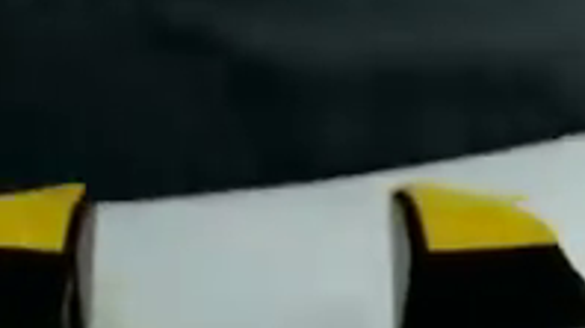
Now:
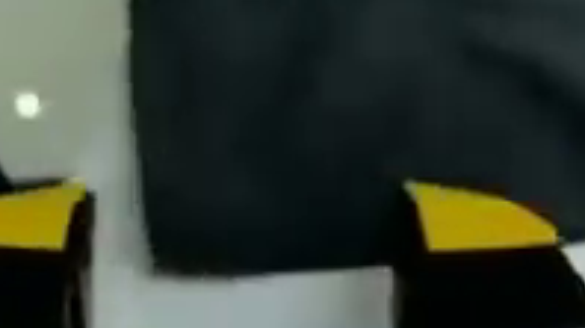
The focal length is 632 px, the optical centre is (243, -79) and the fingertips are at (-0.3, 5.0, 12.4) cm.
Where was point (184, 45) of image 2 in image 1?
out of view
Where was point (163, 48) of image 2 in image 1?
out of view
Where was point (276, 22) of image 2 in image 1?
[8, 20]
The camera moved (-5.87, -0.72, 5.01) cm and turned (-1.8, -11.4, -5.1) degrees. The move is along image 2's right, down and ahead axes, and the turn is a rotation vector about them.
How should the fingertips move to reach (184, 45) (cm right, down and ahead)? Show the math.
Same point in image 1: out of view, so can't triangulate
Depth by eye ≈ 17.9 cm
Right of the camera = (x - centre x) * depth / focal length = (184 - 243) * 17.9 / 632 = -1.7 cm
Down from the camera = (y - centre y) * depth / focal length = (45 - (-79)) * 17.9 / 632 = 3.5 cm
From the fingertips = (right, down, depth) - fingertips = (-1.7, 3.5, 17.9) - (-0.3, 5.0, 12.4) = (-1.4, -1.5, 5.5) cm
Is that point where the fingertips would close? no
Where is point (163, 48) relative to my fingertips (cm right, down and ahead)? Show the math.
Same point in image 1: out of view, so can't triangulate
Depth by eye ≈ 17.7 cm
Right of the camera = (x - centre x) * depth / focal length = (163 - 243) * 17.7 / 632 = -2.2 cm
Down from the camera = (y - centre y) * depth / focal length = (48 - (-79)) * 17.7 / 632 = 3.6 cm
From the fingertips = (right, down, depth) - fingertips = (-2.2, 3.6, 17.7) - (-0.3, 5.0, 12.4) = (-1.9, -1.4, 5.3) cm
Is that point where the fingertips would close? no
